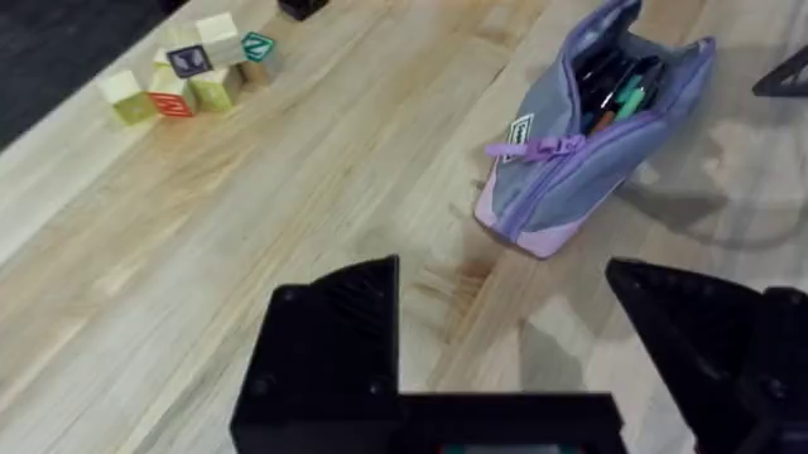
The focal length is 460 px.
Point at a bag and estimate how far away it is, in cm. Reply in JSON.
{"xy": [554, 177], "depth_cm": 30.5}
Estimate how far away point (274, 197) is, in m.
0.381
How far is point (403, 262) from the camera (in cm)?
35.8
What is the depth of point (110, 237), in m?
0.363
